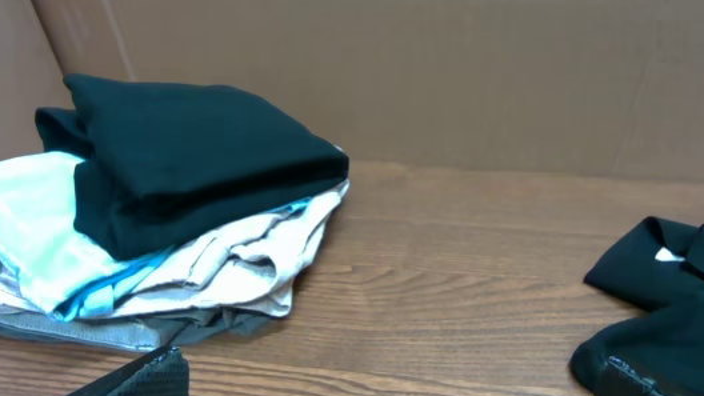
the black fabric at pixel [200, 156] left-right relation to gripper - Left.
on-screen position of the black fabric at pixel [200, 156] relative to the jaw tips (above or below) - Above.
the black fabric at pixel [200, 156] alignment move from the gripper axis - Left by 0.15 meters, then down by 0.03 meters.
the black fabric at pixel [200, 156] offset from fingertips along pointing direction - 0.25 meters.
